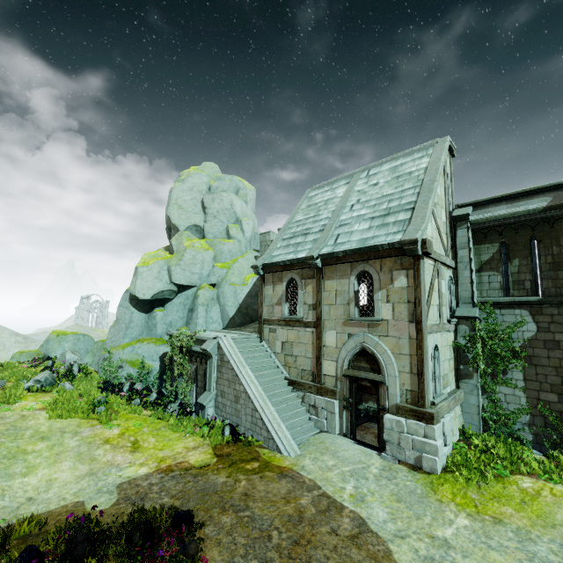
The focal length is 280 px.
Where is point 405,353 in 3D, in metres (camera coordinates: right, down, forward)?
(4.40, 2.53, 9.95)

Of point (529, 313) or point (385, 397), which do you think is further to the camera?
point (529, 313)

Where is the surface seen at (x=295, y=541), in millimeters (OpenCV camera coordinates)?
(302, 5761, 6238)

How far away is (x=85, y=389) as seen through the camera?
14430 millimetres

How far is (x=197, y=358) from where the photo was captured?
1512cm

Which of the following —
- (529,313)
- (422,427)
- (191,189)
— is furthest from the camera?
(191,189)

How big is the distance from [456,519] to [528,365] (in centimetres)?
709

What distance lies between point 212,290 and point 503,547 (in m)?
18.0

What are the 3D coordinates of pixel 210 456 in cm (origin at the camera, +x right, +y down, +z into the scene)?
(-247, 612, 982)

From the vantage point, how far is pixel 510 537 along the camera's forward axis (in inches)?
254

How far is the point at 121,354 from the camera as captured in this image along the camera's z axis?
1859 cm

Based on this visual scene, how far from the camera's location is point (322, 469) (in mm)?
9156

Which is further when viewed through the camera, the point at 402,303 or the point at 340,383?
the point at 340,383

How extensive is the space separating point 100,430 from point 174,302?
35.2 ft

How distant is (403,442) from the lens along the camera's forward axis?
9281mm

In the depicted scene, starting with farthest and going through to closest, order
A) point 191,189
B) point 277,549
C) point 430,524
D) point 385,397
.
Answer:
point 191,189, point 385,397, point 430,524, point 277,549

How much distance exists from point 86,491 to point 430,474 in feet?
33.4

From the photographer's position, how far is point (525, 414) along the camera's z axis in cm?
1077

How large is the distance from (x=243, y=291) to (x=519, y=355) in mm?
15296

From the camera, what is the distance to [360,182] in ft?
50.9

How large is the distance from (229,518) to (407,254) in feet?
30.6

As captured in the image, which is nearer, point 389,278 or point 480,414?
point 389,278

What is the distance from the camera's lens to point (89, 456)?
371 inches
